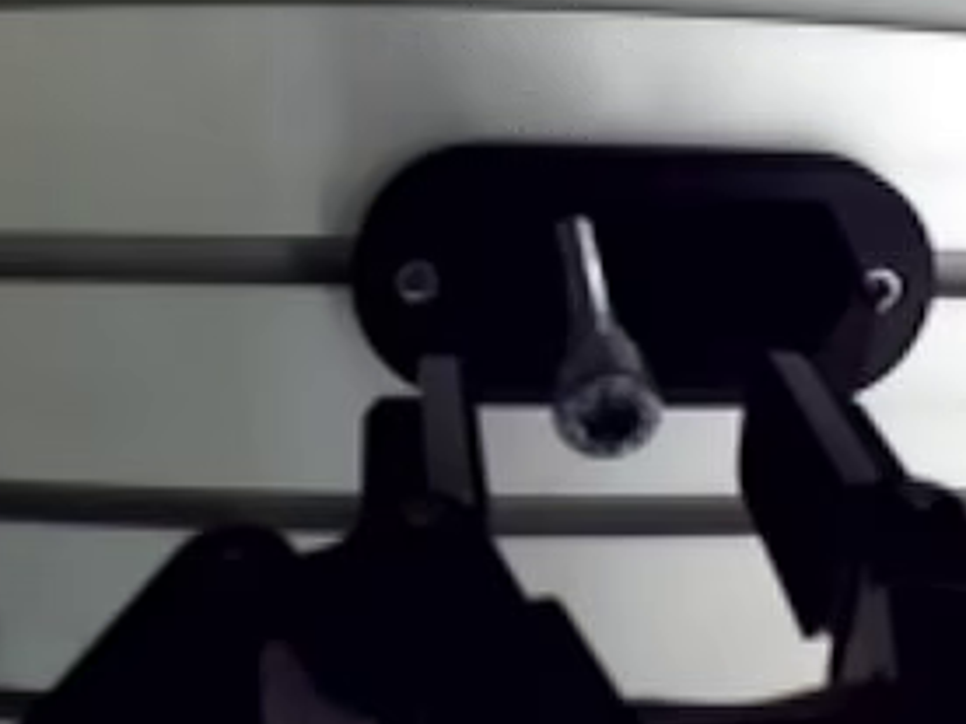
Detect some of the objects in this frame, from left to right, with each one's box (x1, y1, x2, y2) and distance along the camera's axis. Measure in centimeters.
- black oval plate: [350, 143, 934, 406]; 22.5 cm
- silver metal bolt: [553, 217, 662, 458]; 17.6 cm

